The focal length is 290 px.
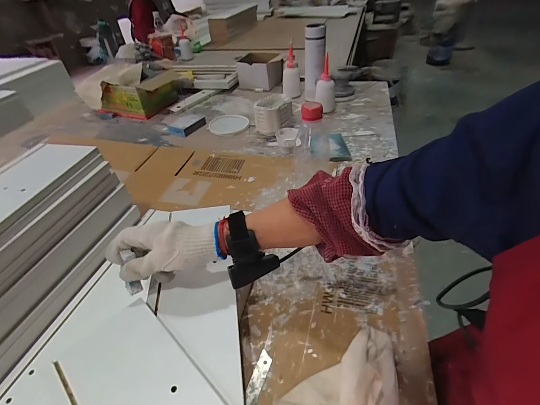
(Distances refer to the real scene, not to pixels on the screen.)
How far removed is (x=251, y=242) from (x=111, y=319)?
20.4cm

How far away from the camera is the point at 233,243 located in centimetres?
35.3

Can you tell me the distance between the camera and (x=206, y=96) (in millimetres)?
1074

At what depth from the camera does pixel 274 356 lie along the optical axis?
0.38 metres

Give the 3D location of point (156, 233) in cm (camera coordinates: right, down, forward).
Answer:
(-14.4, 3.9, 36.5)

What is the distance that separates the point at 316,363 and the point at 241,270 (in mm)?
151

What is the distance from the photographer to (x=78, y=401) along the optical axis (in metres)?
0.30

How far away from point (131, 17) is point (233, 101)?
1.25m

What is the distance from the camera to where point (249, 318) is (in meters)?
0.42

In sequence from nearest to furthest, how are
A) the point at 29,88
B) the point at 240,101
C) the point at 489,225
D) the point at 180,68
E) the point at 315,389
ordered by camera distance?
the point at 489,225 → the point at 315,389 → the point at 240,101 → the point at 180,68 → the point at 29,88

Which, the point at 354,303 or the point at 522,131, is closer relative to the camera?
the point at 522,131

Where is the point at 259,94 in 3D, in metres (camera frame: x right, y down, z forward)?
(-0.039, -0.409, 1.096)

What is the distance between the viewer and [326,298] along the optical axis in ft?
1.42

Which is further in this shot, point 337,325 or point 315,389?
point 337,325

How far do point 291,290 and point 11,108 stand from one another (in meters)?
1.91

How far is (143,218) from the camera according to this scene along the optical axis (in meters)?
0.58

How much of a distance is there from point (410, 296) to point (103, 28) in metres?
1.57

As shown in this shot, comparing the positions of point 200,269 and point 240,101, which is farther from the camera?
point 240,101

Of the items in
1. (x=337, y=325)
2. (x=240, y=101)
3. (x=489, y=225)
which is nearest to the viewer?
(x=489, y=225)

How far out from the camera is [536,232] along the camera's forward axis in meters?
0.17

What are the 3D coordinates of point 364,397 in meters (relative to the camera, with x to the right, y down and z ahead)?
(0.094, 0.195, 0.288)

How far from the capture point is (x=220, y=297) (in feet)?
1.29
